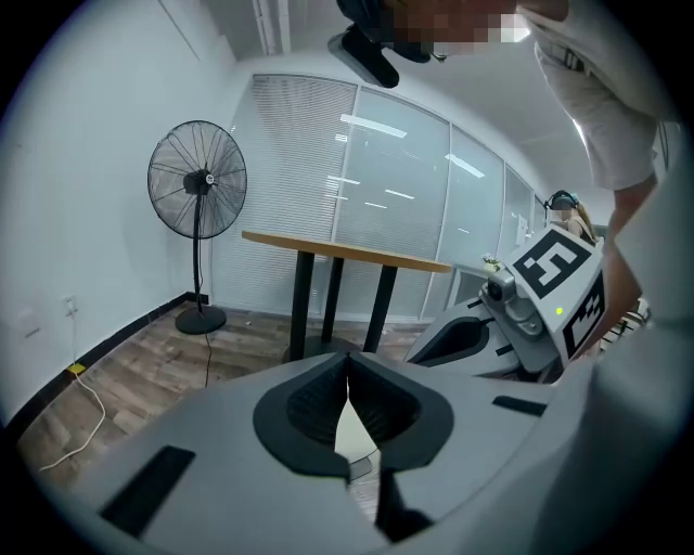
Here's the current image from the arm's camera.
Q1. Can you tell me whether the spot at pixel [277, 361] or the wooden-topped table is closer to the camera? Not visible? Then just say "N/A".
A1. The wooden-topped table.

